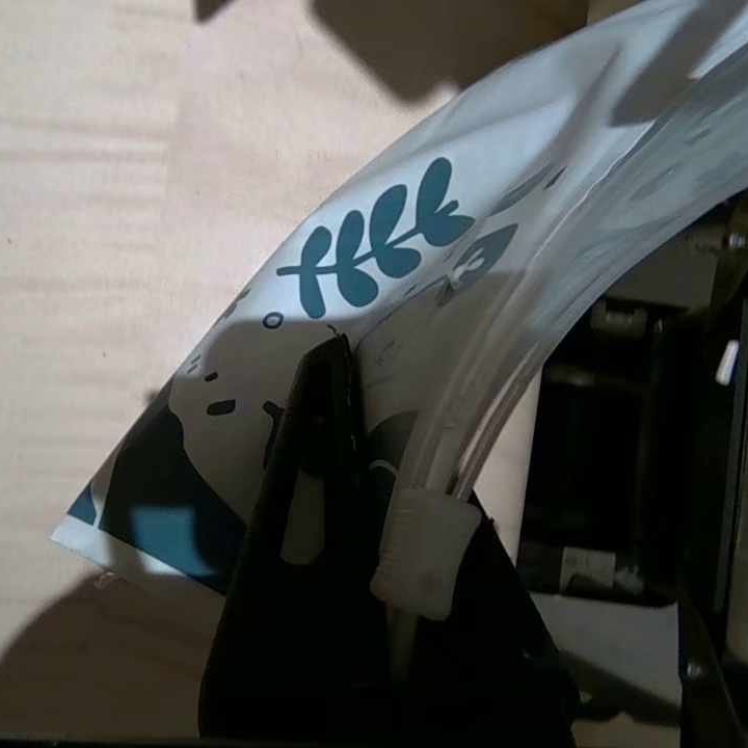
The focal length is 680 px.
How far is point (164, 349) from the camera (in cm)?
20.0
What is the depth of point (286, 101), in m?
0.208
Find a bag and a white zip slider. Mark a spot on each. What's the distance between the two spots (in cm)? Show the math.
Bag: pixel (397, 230), depth ≈ 13.8 cm
White zip slider: pixel (420, 556), depth ≈ 7.4 cm
Gap across the image ≈ 5.1 cm
Depth gap = 13.8 - 7.4 = 6.4 cm
Straight-line distance = √(gap across the image² + depth gap²) = √(5.1² + 6.4²) = 8.2 cm
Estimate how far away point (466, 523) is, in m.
0.076
